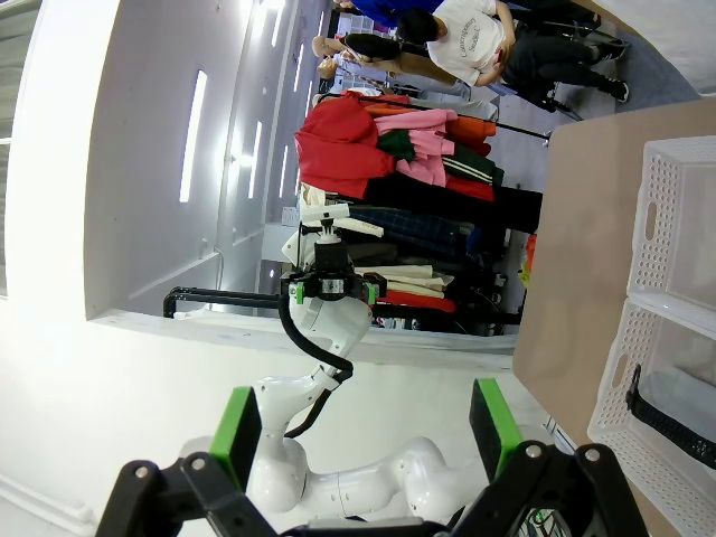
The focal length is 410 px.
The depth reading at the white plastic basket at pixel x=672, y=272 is 17.5 inches.
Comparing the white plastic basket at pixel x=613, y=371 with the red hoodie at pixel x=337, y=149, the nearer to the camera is the white plastic basket.
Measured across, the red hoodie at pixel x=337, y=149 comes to 16.8 inches.
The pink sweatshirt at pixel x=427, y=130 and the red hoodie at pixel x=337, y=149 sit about 16.5 inches from each other.
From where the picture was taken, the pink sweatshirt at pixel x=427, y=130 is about 68.3 inches away.
